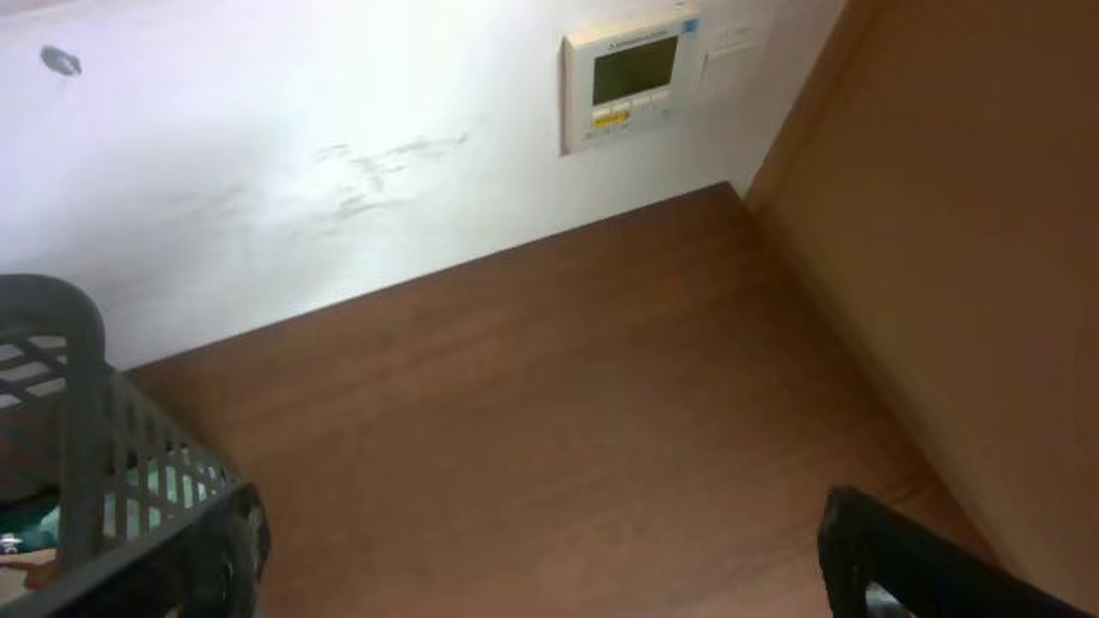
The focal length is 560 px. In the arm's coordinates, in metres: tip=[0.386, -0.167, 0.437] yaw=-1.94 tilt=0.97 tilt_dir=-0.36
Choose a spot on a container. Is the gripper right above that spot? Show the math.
Container: pixel (78, 428)
Going straight down, the gripper lands at: (551, 617)
Offset right in the picture ≈ -0.239 m
Offset up in the picture ≈ 0.072 m
Picture right, in the arm's axes = (cos(yaw), sin(yaw)) = (cos(-1.94), sin(-1.94)) = (-0.361, -0.933)
Picture up, in the arm's axes = (-sin(yaw), cos(yaw)) = (0.933, -0.361)
Move = offset right · picture right + offset up · picture up = -0.239 · (-0.361, -0.933) + 0.072 · (0.933, -0.361) = (0.153, 0.197) m
Goal = tip + move = (0.386, -0.167) + (0.153, 0.197) = (0.539, 0.030) m
Length of the move = √(0.153² + 0.197²) = 0.249 m
Lined up (within 0.02 m)? 0.249 ≥ 0.02, so no
